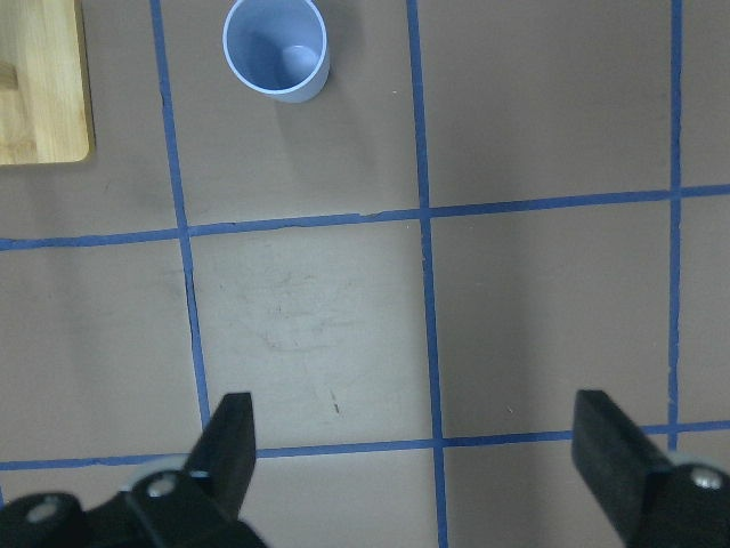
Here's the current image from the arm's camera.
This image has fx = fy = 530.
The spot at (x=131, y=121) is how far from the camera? 20.0in
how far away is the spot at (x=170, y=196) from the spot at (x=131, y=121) 3.1in
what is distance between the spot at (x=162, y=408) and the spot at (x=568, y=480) 16.8in
